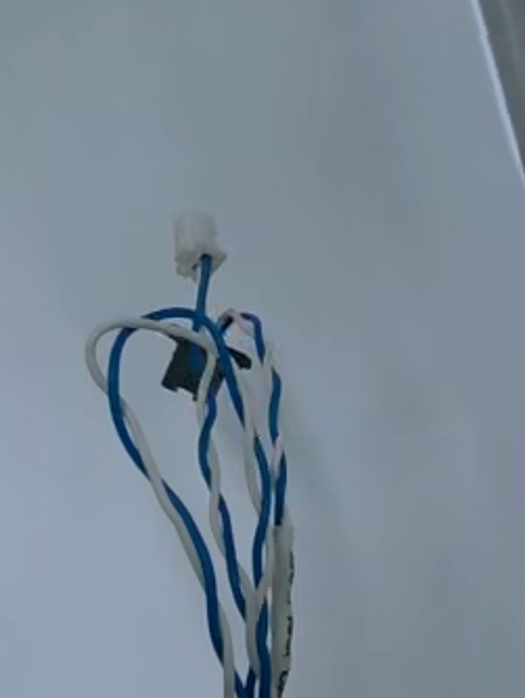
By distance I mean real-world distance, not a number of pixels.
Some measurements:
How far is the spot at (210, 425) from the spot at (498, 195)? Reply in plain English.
Between the spot at (210, 425) and the spot at (498, 195), the distance is 0.071 m.
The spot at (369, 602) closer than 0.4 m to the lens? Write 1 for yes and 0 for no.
1
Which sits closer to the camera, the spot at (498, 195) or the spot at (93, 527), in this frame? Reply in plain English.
Between the spot at (498, 195) and the spot at (93, 527), the one that comes first in depth is the spot at (498, 195).
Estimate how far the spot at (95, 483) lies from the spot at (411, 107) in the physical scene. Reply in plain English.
The Euclidean distance from the spot at (411, 107) to the spot at (95, 483) measures 0.099 m.
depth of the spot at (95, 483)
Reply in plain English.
The range from the camera to the spot at (95, 483) is 0.177 m.
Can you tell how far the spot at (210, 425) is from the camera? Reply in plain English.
The spot at (210, 425) is at a depth of 0.169 m.
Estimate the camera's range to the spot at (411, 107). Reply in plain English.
The spot at (411, 107) lies at roughly 0.154 m from the camera.
